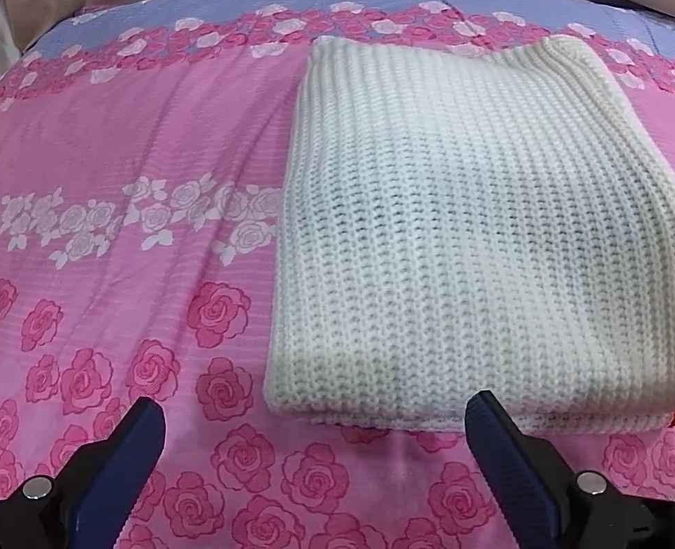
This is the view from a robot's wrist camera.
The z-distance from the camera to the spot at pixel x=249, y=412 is 0.196 metres.
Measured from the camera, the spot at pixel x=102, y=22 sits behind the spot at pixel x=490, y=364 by 0.331 metres.
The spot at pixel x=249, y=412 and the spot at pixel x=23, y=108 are 0.469 metres apart.
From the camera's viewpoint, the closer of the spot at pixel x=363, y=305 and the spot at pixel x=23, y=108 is the spot at pixel x=363, y=305.
